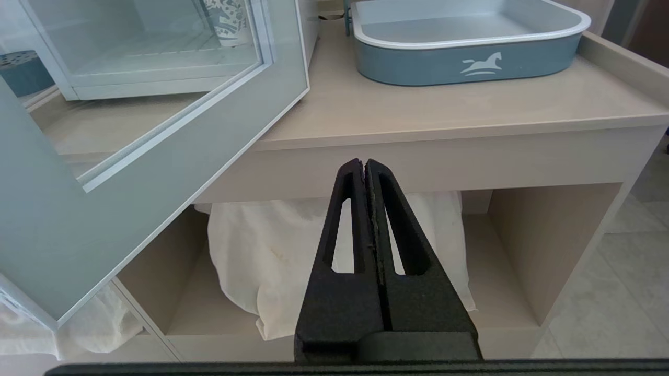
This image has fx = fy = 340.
[request] I need to know: is the surface at (454, 239) nearer the camera than the surface at (581, 132) is?
[reply] Nope
[request] I need to know: is the surface at (171, 343) nearer the camera than the surface at (293, 88) is?
[reply] Nope
[request] I need to know: is the surface at (200, 21) nearer the camera than the surface at (394, 82) is?
[reply] Nope
[request] Along the viewing direction, how far away is the surface at (194, 236), in cm? Roughly is fine.
[reply] 91
[request] What's the as-the-crow-flies distance from the surface at (200, 21) to the surface at (171, 343), in cm? Roughly is fine.
[reply] 70
